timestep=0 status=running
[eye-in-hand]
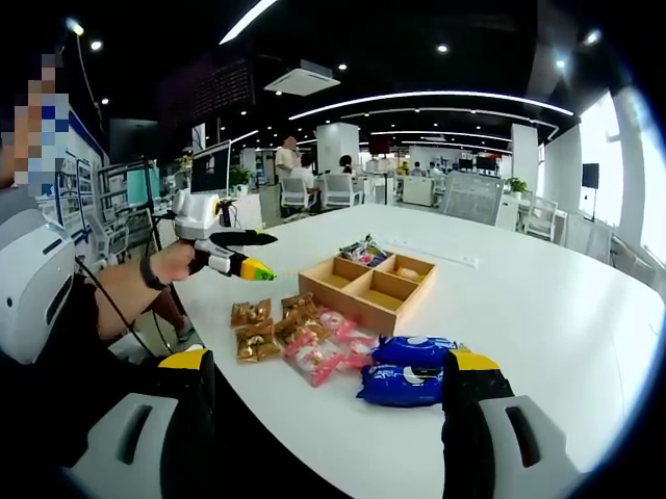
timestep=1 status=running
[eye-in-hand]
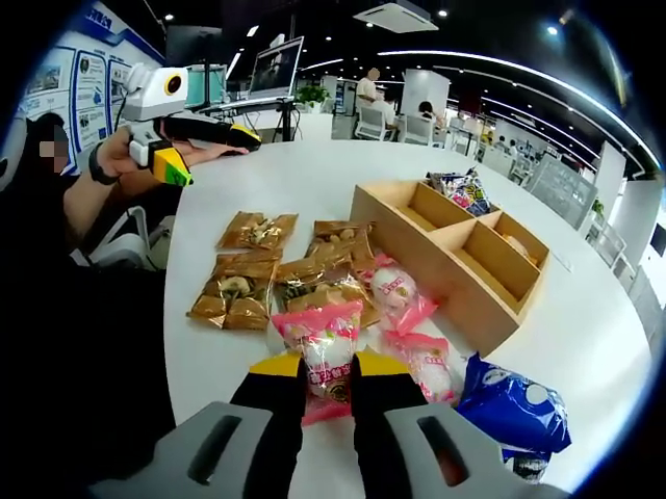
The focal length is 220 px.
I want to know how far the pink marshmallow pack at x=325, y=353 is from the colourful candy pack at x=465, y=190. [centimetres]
26.5 centimetres.

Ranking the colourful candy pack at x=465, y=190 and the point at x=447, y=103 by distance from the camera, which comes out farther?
The point at x=447, y=103.

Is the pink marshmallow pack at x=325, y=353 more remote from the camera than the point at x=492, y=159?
No.

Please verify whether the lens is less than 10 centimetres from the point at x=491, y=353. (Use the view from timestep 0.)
No.

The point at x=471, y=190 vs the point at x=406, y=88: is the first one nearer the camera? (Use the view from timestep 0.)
Yes.

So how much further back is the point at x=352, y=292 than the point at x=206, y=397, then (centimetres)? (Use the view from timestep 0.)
30.9 centimetres.

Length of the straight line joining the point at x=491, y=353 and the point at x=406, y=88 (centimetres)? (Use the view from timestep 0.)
439.1 centimetres.

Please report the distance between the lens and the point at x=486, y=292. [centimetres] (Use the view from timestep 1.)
11.8 centimetres.

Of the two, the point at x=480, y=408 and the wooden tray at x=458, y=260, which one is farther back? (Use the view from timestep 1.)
The wooden tray at x=458, y=260.

